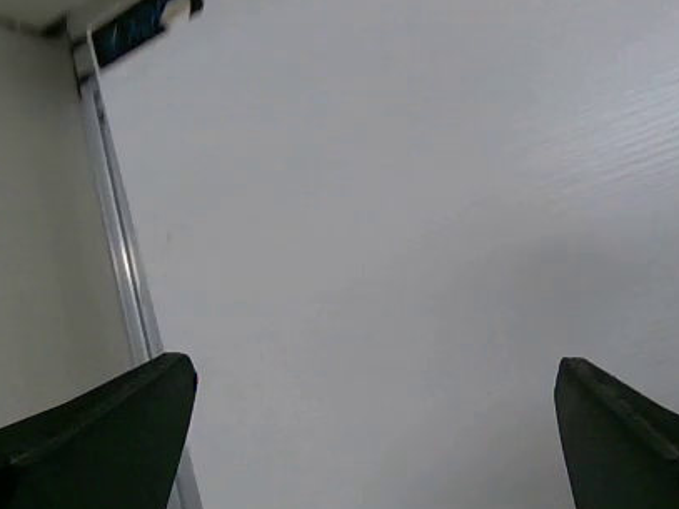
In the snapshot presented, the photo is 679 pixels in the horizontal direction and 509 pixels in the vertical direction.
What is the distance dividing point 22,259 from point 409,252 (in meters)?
0.298

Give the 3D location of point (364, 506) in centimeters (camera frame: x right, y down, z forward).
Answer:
(1.6, 15.9, 40.4)

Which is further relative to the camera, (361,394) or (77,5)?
(77,5)

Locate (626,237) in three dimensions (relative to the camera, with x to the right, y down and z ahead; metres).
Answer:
(0.145, -0.009, 0.320)

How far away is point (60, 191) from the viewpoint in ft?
1.769

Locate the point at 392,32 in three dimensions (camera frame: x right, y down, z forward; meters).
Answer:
(0.032, -0.128, 0.385)

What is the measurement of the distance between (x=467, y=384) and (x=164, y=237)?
247 mm

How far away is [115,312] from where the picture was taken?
1.815ft

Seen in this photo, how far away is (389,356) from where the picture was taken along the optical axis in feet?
1.285

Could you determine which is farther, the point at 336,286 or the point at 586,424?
the point at 336,286

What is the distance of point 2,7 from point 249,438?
364mm

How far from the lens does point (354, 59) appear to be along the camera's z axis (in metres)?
0.399

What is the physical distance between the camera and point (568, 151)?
1.096 feet

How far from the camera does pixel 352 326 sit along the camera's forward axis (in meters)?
0.405

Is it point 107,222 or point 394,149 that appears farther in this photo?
point 107,222

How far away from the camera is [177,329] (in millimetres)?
482

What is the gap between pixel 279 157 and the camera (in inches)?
16.90

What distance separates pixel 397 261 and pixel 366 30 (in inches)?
5.39

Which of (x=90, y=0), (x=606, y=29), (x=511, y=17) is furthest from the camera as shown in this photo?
(x=90, y=0)

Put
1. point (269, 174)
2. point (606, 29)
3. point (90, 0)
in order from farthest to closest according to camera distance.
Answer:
point (90, 0) > point (269, 174) > point (606, 29)

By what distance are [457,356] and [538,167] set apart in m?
0.114

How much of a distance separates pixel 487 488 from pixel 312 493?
4.82 inches

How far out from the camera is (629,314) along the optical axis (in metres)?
0.319
